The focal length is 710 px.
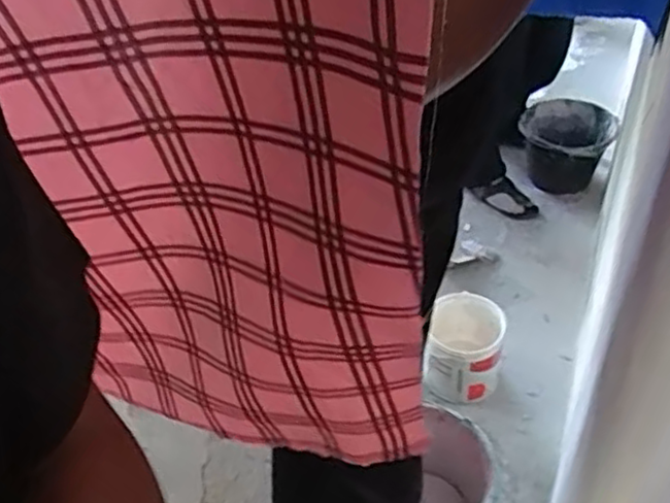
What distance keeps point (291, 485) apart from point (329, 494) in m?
0.088

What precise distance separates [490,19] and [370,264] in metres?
0.333

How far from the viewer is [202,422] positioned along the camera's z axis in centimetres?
63.5

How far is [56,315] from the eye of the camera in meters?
0.328

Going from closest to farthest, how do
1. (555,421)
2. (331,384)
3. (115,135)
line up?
(115,135), (331,384), (555,421)

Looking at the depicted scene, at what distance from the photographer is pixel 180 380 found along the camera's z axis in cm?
61.3

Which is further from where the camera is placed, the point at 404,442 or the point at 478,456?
the point at 478,456

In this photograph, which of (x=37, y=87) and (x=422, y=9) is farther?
(x=37, y=87)

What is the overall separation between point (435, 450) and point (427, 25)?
138.0 cm

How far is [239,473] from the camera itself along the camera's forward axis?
5.323 ft

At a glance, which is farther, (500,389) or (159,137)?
(500,389)

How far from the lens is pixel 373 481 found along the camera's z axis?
0.928m

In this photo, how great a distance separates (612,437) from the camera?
63.14 inches

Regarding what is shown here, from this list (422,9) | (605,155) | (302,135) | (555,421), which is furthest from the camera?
(605,155)

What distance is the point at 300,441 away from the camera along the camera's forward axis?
607 millimetres

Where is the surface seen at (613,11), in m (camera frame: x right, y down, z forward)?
(0.528, -0.454, 1.350)

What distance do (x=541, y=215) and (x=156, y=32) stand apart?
6.766 ft

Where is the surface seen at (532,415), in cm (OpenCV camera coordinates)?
(47.7, 39.7, 172.3)

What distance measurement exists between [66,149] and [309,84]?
170mm

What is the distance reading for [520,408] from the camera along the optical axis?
173.9cm

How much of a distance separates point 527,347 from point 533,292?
0.524 ft

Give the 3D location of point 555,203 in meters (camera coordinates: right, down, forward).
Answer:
(0.707, -0.154, 2.291)

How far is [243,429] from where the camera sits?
611mm
